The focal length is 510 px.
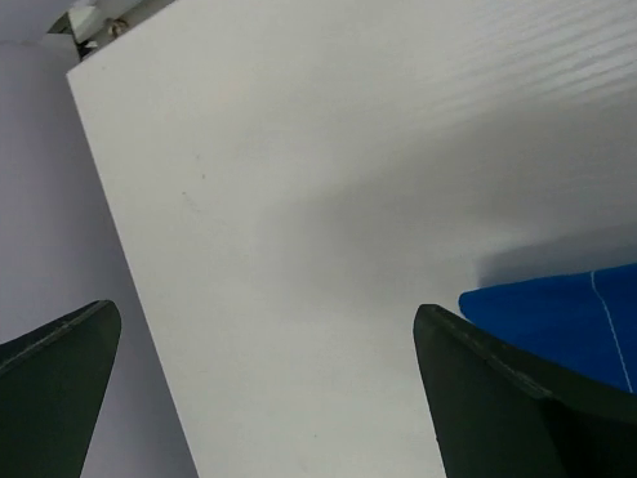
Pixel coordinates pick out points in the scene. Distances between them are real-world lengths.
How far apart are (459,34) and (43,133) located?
26.4cm

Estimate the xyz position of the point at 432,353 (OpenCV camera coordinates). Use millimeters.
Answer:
(30, 30, 134)

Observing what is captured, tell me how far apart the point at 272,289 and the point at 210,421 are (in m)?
0.121

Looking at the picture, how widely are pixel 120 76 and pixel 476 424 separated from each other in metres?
0.257

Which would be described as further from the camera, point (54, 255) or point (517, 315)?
point (54, 255)

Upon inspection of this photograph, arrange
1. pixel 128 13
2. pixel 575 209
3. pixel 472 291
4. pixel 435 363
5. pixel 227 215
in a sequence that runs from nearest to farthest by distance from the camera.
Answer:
pixel 435 363 < pixel 575 209 < pixel 472 291 < pixel 227 215 < pixel 128 13

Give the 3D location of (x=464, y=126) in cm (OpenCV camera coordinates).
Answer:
(5.1, -3.9, 18.1)

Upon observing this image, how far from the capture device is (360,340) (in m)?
0.231

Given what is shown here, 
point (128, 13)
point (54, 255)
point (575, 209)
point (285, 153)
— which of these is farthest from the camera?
point (54, 255)

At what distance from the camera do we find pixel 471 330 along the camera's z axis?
119 mm

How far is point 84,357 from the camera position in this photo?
120mm

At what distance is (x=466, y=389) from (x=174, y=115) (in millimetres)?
208

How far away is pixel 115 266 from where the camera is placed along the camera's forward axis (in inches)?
13.48

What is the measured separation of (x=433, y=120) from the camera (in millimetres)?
186

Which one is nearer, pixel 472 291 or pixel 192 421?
pixel 472 291

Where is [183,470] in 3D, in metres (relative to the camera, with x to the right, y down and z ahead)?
(-0.101, 0.174, 0.365)

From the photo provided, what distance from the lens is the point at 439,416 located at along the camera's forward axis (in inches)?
5.07

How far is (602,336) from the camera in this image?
16.7 centimetres

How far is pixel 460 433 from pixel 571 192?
9.3 cm

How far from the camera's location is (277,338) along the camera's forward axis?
0.261m

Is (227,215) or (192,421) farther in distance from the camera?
(192,421)

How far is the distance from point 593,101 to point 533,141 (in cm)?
2.0

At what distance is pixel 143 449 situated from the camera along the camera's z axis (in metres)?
0.344
